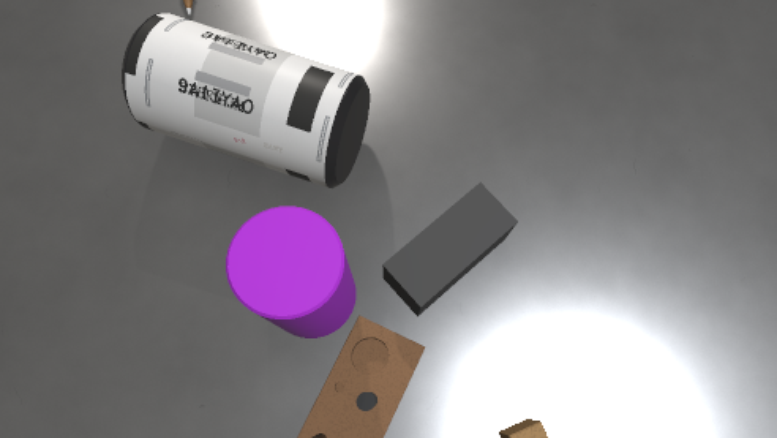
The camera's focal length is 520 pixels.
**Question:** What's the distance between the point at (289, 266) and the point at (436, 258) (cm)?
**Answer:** ~8.6 cm

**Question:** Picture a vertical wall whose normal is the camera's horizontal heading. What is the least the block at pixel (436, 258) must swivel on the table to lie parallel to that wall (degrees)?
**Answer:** ~41°

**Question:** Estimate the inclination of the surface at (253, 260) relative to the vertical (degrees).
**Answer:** ~90°

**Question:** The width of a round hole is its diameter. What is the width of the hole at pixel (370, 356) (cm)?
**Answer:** ~2.2 cm

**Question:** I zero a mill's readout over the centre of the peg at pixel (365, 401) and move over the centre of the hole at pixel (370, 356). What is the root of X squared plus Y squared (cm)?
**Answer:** ~2.4 cm

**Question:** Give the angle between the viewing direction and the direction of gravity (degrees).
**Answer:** ~19°

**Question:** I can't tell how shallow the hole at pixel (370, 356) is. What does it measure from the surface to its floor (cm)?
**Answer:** ~0.8 cm

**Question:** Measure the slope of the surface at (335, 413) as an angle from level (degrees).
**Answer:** ~0°

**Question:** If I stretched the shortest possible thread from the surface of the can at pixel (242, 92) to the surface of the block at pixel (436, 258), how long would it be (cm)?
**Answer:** ~5.5 cm

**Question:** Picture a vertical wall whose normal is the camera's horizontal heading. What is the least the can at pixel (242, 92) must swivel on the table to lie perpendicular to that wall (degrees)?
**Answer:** ~71°

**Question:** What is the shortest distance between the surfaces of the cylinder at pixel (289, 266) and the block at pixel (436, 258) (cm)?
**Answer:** ~1.7 cm

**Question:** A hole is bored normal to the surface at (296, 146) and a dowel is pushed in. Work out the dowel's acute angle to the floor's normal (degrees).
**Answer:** ~52°

